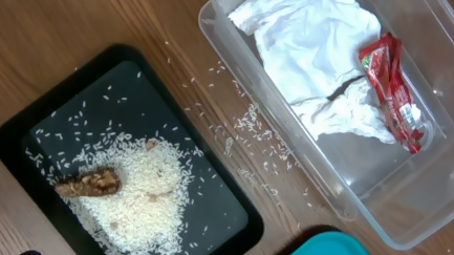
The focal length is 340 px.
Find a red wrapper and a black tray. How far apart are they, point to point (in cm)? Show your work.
Red wrapper: at (381, 55), depth ≈ 38.2 cm
Black tray: at (141, 108), depth ≈ 39.9 cm
Offset across the image ≈ 28.0 cm
Depth offset = 39.9 - 38.2 = 1.7 cm
Straight-line distance = sqrt(offset across the image^2 + depth offset^2) = sqrt(28.0^2 + 1.7^2) = 28.1 cm
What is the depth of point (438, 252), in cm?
44.3
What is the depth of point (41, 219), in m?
0.40
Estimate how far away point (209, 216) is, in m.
0.41
